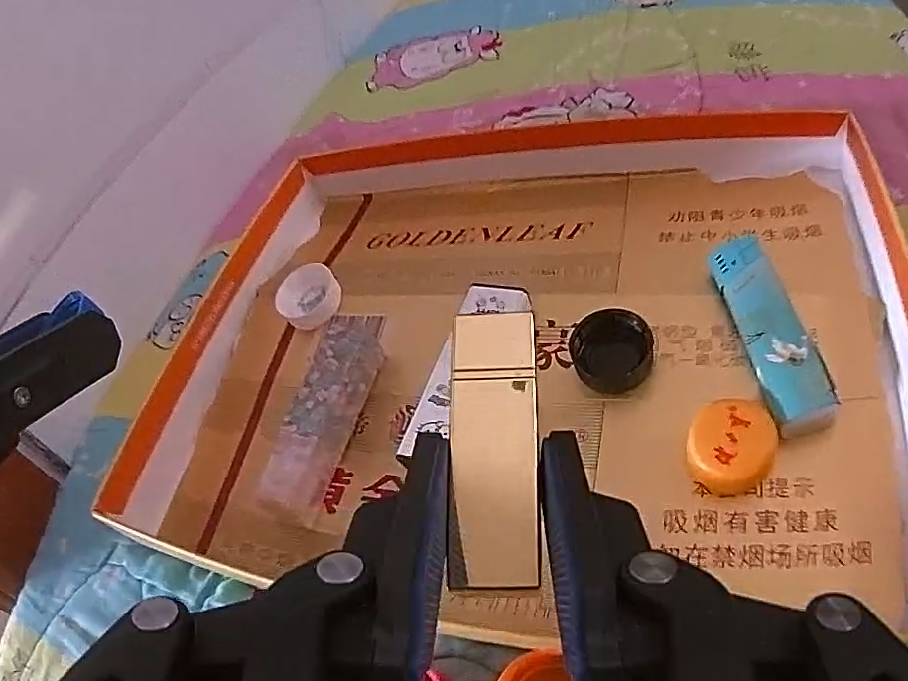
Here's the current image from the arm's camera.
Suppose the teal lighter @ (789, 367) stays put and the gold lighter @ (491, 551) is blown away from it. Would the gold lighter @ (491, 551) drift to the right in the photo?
No.
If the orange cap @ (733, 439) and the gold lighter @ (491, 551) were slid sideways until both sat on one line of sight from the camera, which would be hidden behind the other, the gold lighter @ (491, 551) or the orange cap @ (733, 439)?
The orange cap.
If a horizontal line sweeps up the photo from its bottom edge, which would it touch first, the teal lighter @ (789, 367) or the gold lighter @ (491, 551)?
The gold lighter.
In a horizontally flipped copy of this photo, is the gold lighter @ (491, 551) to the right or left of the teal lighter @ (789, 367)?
Right.
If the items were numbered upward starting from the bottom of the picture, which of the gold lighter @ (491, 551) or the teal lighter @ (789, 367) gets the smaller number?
The gold lighter.
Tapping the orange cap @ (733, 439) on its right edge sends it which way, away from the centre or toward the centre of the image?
Toward the centre.
